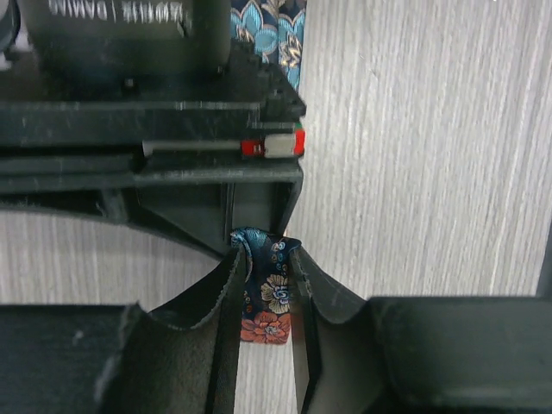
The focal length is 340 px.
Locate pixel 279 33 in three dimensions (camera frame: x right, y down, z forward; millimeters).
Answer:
(1, -83, 159)

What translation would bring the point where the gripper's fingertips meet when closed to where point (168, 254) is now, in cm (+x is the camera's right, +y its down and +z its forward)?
(-5.6, 0.7, 3.7)

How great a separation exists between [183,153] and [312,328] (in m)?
0.065

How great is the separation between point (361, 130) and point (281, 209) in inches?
3.12

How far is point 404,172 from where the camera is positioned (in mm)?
186

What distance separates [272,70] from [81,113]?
6.6cm

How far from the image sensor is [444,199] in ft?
0.623

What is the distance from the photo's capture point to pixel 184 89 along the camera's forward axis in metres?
0.089

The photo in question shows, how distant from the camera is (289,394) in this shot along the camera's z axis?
20.3 centimetres

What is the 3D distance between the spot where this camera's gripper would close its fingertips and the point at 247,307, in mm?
28

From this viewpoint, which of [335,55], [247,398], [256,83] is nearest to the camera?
[256,83]

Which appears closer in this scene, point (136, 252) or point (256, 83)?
point (256, 83)

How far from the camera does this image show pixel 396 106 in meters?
0.180

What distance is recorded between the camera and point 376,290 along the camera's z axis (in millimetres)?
196

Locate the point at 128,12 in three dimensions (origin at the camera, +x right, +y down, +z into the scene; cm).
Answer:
(-3.3, -4.4, 7.5)

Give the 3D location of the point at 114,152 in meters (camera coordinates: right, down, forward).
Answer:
(-0.045, -0.016, 0.092)

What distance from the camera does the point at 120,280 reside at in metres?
0.187

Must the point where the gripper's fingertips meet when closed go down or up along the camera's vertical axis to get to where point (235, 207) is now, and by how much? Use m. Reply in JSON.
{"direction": "up", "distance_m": 0.019}

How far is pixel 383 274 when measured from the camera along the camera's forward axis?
0.195m

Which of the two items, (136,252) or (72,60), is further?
(136,252)

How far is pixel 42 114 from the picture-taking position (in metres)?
0.077

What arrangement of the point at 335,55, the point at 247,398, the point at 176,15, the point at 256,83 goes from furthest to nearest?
the point at 247,398
the point at 335,55
the point at 256,83
the point at 176,15

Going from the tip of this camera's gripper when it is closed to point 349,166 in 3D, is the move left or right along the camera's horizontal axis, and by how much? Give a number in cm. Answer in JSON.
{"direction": "right", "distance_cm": 4.3}

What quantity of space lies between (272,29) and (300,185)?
0.294 ft

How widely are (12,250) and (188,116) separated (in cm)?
16.1

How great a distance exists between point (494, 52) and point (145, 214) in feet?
0.636

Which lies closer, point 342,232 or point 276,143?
point 276,143
